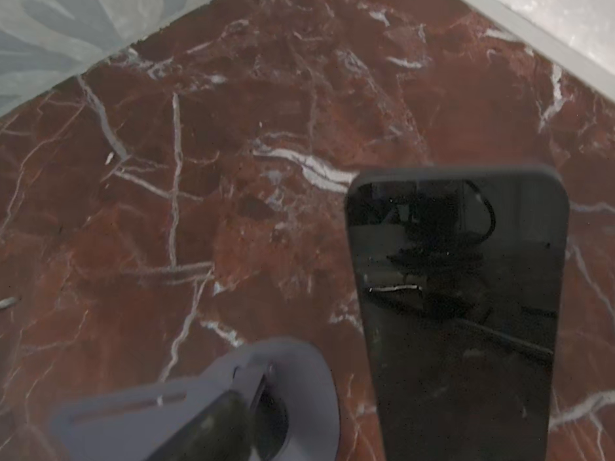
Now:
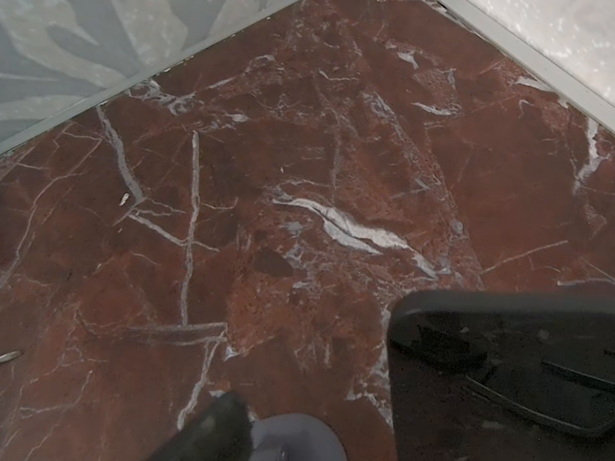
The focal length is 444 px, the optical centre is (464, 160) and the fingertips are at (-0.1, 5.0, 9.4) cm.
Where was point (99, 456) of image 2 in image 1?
[100, 383]
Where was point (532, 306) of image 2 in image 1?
[471, 174]
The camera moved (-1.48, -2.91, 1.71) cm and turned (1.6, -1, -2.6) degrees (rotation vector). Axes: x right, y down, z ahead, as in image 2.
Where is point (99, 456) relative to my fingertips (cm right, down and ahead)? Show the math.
In image 1: (100, 383)
Lens distortion: small
Corrected for the turn = (100, 383) rotated by (-1.6, 1, 2.6) degrees = (98, 379)
Parallax in y = 379 − 456 = -77 px
Pixels from centre = 379 − 160 = 219 px
Depth = (focal length × move down − pixels from centre × move ahead) / parallax = (444 × (-2.91) − 219 × 1.71) / (-77) = (-1292.04 − 374.49) / (-77) = -1666.53 / (-77) = 21.6 cm
Right of the camera ≈ -17.8 cm
Down from the camera ≈ 13.6 cm
Offset = (right, down, depth) − fingertips = (-17.8, 13.6, 21.6) − (-0.1, 5.0, 9.4) = (-17.7, 8.6, 12.2) cm
Would closing now pinch that exact spot? no
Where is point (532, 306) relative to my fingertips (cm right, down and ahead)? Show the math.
In image 1: (471, 174)
Lens distortion: small
Corrected for the turn = (471, 174) rotated by (-1.6, 1, 2.6) degrees = (478, 187)
Parallax in y = 187 − 306 = -119 px
Pixels from centre = 187 − 160 = 27 px
Depth = (focal length × move down − pixels from centre × move ahead) / parallax = (444 × (-2.91) − 27 × 1.71) / (-119) = (-1292.04 − 46.17) / (-119) = -1338.21 / (-119) = 11.2 cm
Right of the camera ≈ 1.7 cm
Down from the camera ≈ 3.5 cm
Offset = (right, down, depth) − fingertips = (1.7, 3.5, 11.2) − (-0.1, 5.0, 9.4) = (1.8, -1.5, 1.8) cm
Would closing now pinch that exact spot? no
